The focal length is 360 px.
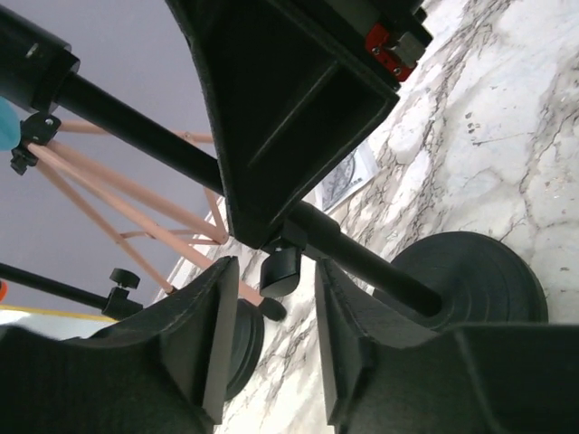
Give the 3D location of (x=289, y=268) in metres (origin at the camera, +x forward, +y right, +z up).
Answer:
(0.139, -0.001, -0.018)

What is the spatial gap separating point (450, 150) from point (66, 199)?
602 millimetres

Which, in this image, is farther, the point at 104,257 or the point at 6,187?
the point at 104,257

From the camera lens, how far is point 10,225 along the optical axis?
0.578 m

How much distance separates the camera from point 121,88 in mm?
586

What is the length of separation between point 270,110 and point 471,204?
0.198 meters

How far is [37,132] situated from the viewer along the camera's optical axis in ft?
1.201

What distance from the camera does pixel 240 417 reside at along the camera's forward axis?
0.340m

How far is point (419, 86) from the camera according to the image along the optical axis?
1.214ft

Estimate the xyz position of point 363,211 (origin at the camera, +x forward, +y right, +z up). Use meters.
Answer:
(0.345, 0.069, 0.010)

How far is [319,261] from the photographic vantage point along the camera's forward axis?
135 millimetres

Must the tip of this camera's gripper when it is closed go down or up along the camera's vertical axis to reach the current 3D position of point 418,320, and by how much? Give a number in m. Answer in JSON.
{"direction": "down", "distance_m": 0.044}

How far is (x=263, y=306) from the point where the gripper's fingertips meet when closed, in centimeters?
21.7

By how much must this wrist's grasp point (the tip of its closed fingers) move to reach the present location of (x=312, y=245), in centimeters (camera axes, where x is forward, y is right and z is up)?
(1.3, 1.6, 0.8)

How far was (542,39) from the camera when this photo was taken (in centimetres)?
27.7

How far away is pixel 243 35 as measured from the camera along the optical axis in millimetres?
101

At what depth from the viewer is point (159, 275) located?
1.848 feet

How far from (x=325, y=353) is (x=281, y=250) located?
0.050m

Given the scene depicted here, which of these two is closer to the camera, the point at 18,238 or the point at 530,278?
the point at 530,278

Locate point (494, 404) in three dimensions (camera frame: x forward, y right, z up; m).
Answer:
(0.029, 0.017, -0.015)

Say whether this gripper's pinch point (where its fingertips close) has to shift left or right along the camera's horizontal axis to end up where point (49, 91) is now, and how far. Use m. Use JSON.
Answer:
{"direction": "left", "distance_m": 0.068}

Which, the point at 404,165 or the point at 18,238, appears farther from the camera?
the point at 18,238

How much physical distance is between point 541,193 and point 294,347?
232mm

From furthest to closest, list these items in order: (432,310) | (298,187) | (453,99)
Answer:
(453,99)
(432,310)
(298,187)

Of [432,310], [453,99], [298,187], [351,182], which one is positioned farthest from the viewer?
[351,182]

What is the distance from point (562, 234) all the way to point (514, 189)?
4.6 cm

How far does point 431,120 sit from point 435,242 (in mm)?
143
